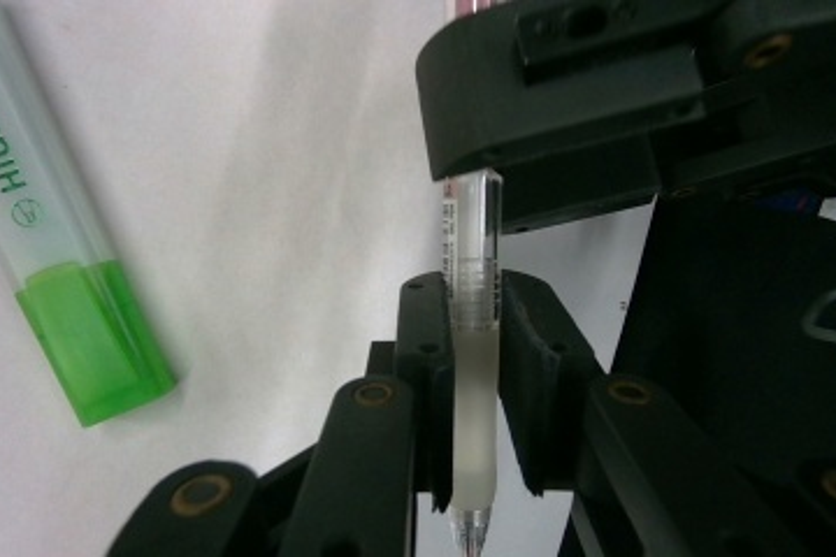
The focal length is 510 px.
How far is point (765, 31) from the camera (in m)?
0.064
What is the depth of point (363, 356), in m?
0.158
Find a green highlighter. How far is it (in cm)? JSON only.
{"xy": [1, 145], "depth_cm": 12.4}
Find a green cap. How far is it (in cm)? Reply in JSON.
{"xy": [75, 298], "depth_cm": 12.9}
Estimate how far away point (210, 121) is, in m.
0.146
